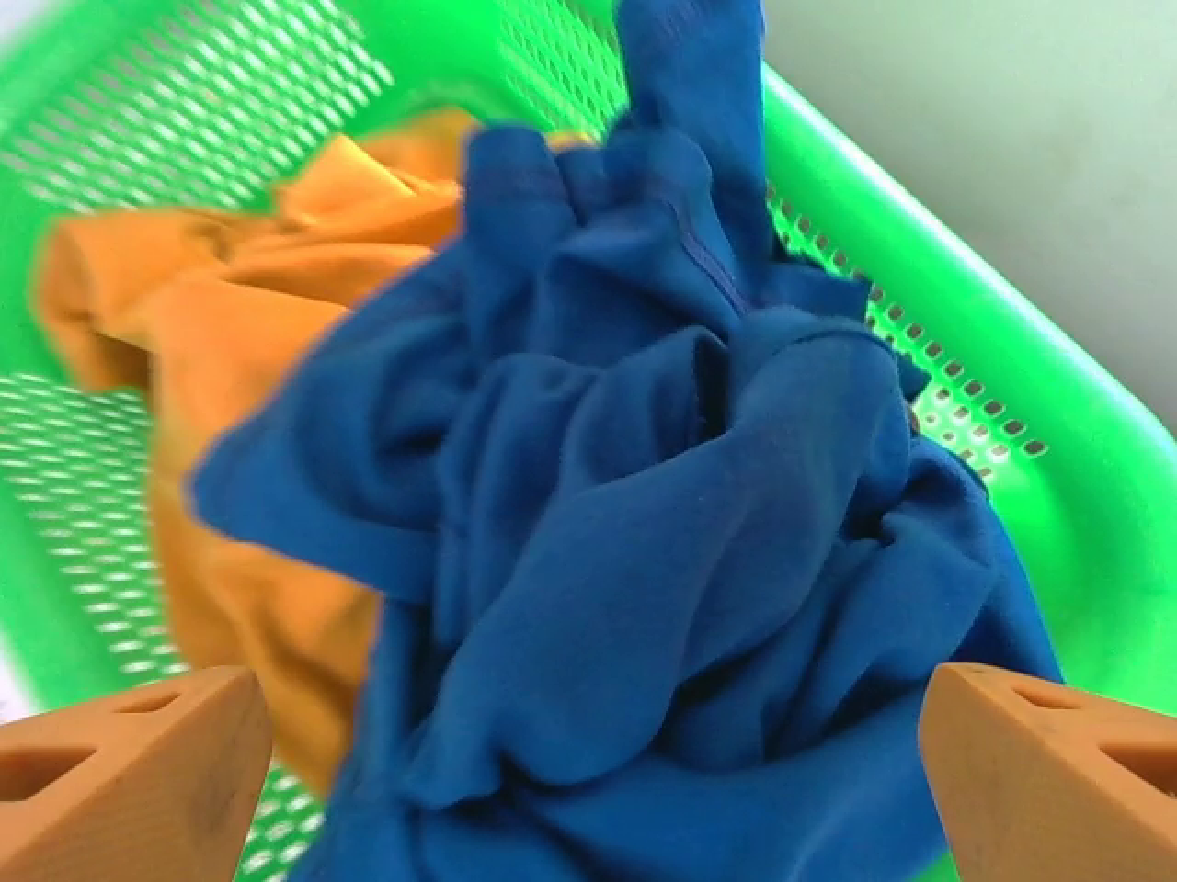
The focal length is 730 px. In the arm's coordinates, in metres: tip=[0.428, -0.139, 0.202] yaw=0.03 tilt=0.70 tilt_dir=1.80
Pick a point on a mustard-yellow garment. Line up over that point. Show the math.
Mustard-yellow garment: at (223, 313)
Where the gripper would land: (625, 677)
Gap right in the picture ~ -0.128 m
Gap up in the picture ~ 0.100 m
Picture right, in the arm's axes = (cos(yaw), sin(yaw)) = (cos(0.03), sin(0.03)) = (1.000, 0.030)
Picture up, in the arm's axes = (-sin(yaw), cos(yaw)) = (-0.030, 1.000)
Move = gap right * picture right + gap up * picture up = -0.128 * (1.000, 0.030) + 0.100 * (-0.030, 1.000) = (-0.131, 0.096) m
Target = tip + move = (0.428, -0.139) + (-0.131, 0.096) = (0.297, -0.043) m
Length of the move = sqrt((-0.131)**2 + 0.096**2) = 0.162 m
Lined up to begin with (within 0.02 m)? 0.162 >= 0.02, so no
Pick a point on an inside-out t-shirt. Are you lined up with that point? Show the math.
Inside-out t-shirt: at (699, 554)
Where the gripper would land: (625, 677)
Gap right in the picture ~ 0.014 m
Gap up in the picture ~ 0.022 m
Picture right, in the arm's axes = (cos(yaw), sin(yaw)) = (cos(0.03), sin(0.03)) = (1.000, 0.030)
Picture up, in the arm's axes = (-sin(yaw), cos(yaw)) = (-0.030, 1.000)
Move = gap right * picture right + gap up * picture up = 0.014 * (1.000, 0.030) + 0.022 * (-0.030, 1.000) = (0.013, 0.022) m
Target = tip + move = (0.428, -0.139) + (0.013, 0.022) = (0.441, -0.117) m
Length of the move = sqrt(0.013**2 + 0.022**2) = 0.026 m
Lined up (within 0.02 m)? 0.026 >= 0.02, so no
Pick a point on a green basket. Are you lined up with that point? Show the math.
Green basket: at (1030, 423)
Where the gripper would land: (625, 677)
Gap right in the picture ~ 0.100 m
Gap up in the picture ~ 0.058 m
Picture right, in the arm's axes = (cos(yaw), sin(yaw)) = (cos(0.03), sin(0.03)) = (1.000, 0.030)
Picture up, in the arm's axes = (-sin(yaw), cos(yaw)) = (-0.030, 1.000)
Move = gap right * picture right + gap up * picture up = 0.100 * (1.000, 0.030) + 0.058 * (-0.030, 1.000) = (0.098, 0.061) m
Target = tip + move = (0.428, -0.139) + (0.098, 0.061) = (0.526, -0.078) m
Length of the move = sqrt(0.098**2 + 0.061**2) = 0.115 m
Lined up (within 0.02 m)? 0.115 >= 0.02, so no
